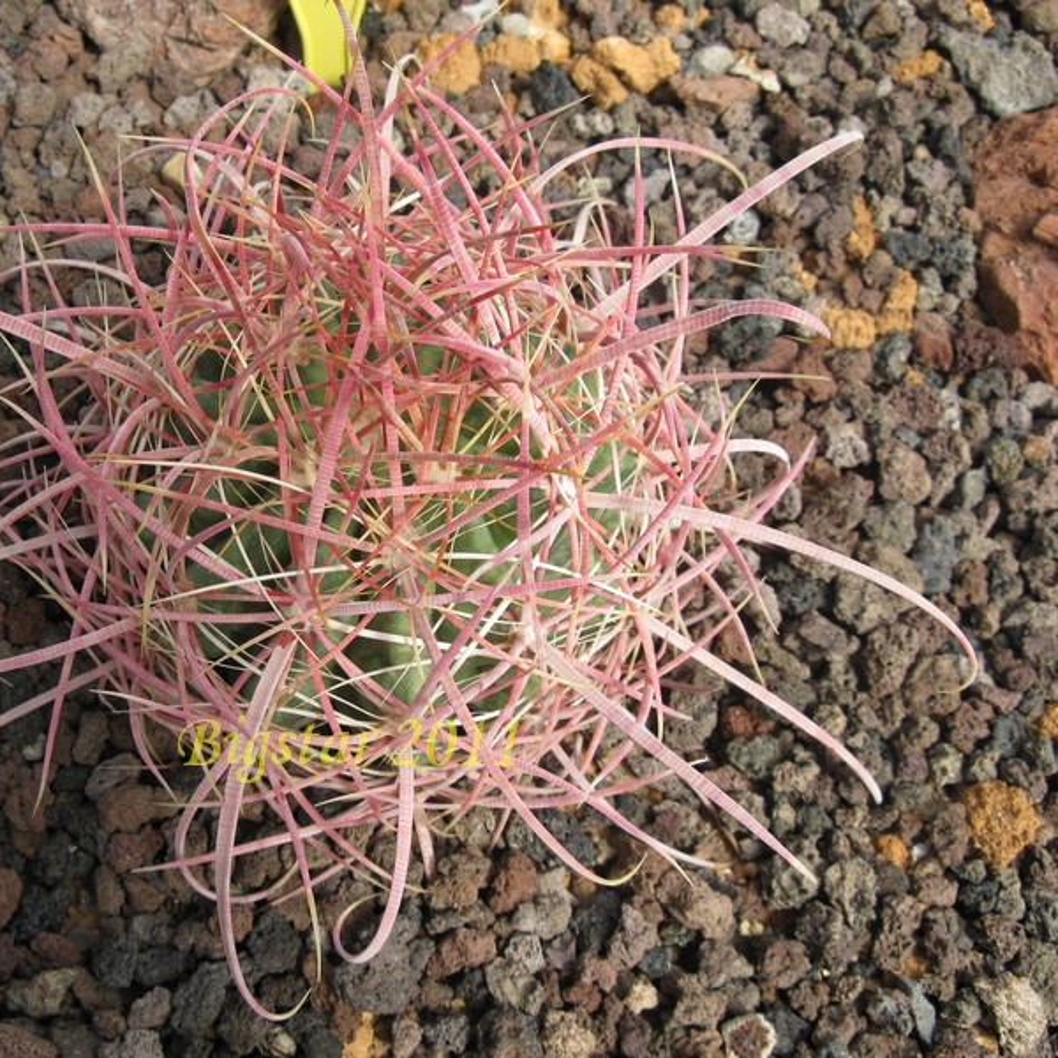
The span of the brown stone seen at (1000, 820) from edge to edge is 16 millimeters.
The camera is separated from the brown stone seen at (1000, 820) by 364 millimeters.
